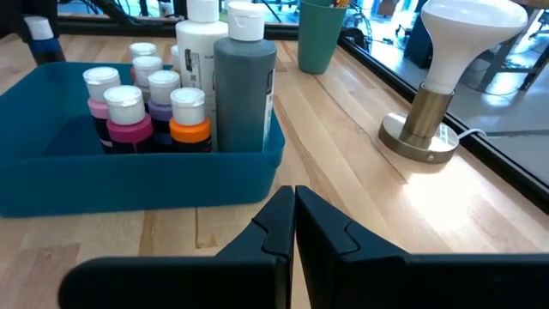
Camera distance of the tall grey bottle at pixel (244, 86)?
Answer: 217 millimeters from the camera.
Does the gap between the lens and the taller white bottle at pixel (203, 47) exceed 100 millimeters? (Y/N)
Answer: Y.
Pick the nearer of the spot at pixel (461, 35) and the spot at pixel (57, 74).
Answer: Should be the spot at pixel (461, 35).
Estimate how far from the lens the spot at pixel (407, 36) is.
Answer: 3991 millimeters, roughly.
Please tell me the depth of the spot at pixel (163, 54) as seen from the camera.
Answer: 563 millimeters, roughly.
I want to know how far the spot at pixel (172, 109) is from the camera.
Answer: Approximately 219 millimeters.
